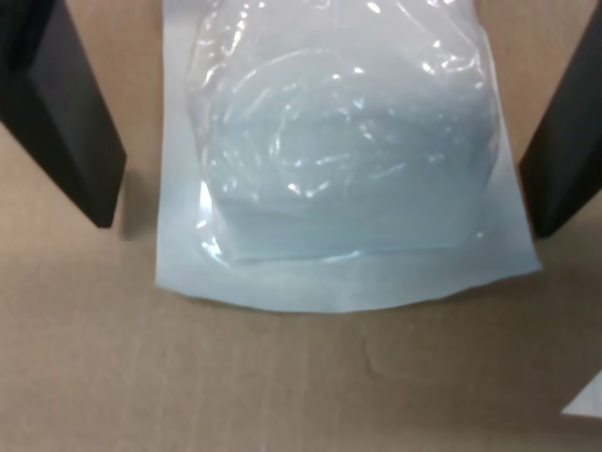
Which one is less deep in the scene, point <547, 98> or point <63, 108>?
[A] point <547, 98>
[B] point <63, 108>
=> B
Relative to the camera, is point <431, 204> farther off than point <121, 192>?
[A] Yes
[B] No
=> B
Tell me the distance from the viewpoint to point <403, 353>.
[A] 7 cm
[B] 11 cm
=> B
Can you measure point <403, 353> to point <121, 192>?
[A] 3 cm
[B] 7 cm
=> B
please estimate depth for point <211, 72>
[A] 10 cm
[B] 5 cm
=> A
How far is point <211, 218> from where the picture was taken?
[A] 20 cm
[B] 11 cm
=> B
